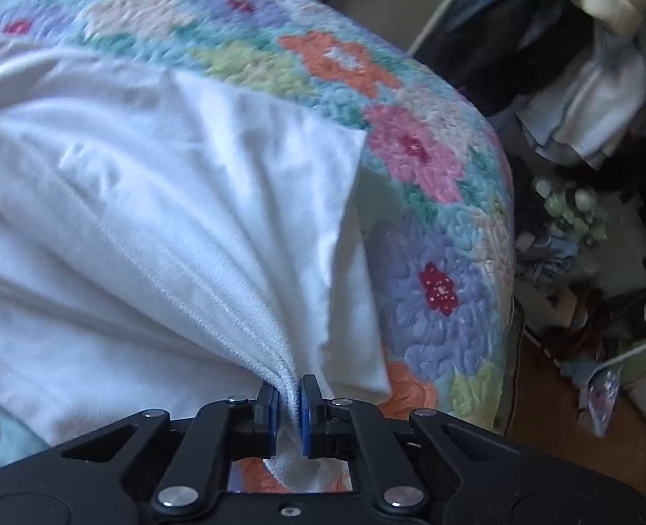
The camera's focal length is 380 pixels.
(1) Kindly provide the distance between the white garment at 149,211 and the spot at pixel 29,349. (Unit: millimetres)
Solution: ~114 mm
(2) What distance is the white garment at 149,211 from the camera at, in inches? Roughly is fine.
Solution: ~7 in
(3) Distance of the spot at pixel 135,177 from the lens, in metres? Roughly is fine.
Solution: ~0.20 m
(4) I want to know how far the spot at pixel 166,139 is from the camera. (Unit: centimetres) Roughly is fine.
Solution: ~27 cm
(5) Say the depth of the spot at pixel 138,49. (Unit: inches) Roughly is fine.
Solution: ~14 in
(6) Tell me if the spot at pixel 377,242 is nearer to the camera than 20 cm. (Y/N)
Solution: N
